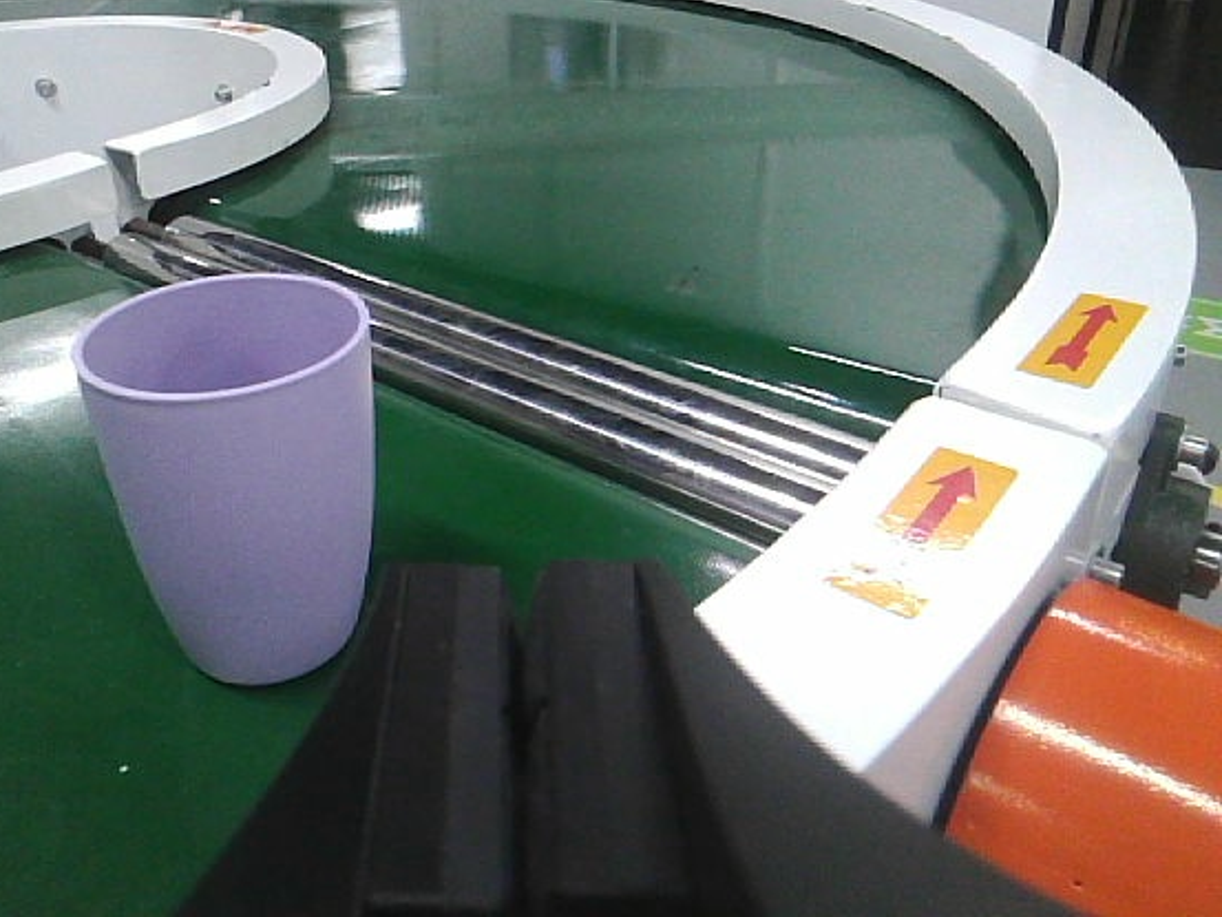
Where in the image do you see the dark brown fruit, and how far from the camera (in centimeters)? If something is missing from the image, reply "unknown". unknown
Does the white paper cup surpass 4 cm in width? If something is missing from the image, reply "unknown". unknown
